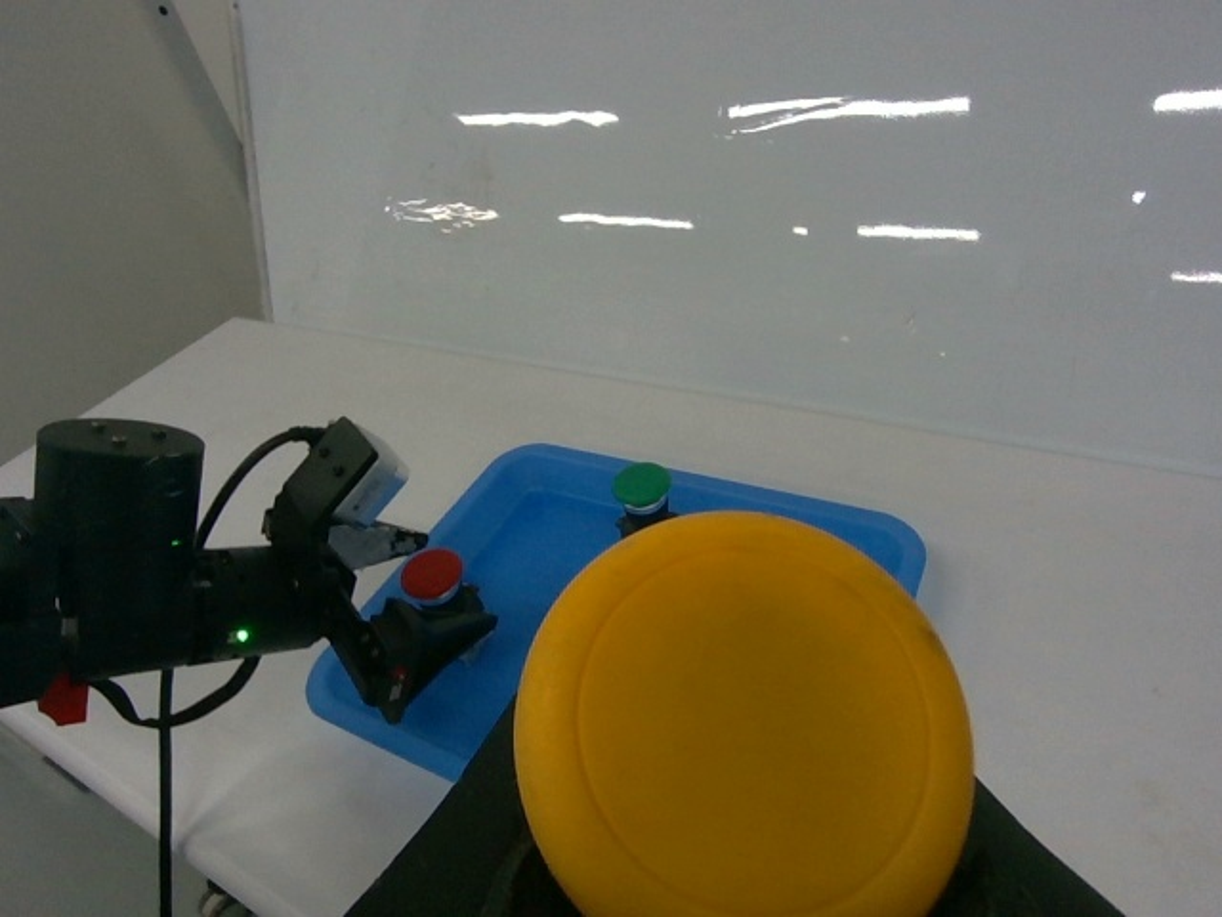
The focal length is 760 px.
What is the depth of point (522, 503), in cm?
60.5
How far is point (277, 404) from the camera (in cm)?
80.8
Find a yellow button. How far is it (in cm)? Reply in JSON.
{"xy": [745, 717], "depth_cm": 6.4}
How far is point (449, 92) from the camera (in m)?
0.737
